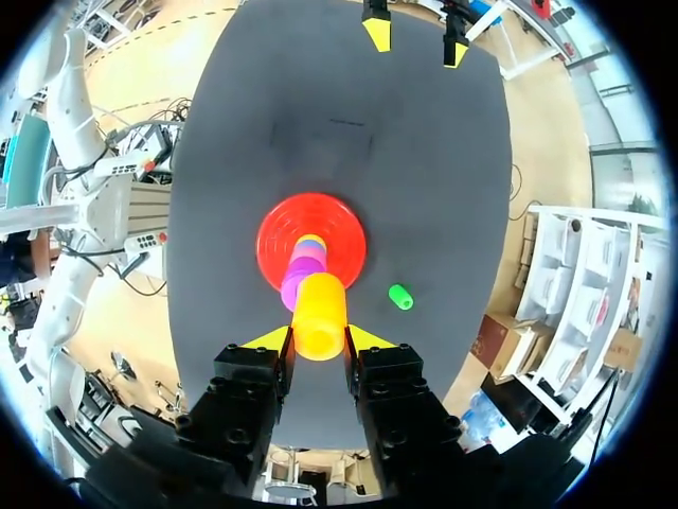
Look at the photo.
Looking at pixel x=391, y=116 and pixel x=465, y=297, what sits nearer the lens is pixel x=391, y=116.
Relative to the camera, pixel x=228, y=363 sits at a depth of 2.9 in.
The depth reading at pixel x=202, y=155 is 12.9 in.
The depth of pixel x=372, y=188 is 13.6 in.
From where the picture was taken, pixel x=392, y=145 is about 13.1 in away.
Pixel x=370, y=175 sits 13.5 in from the camera.
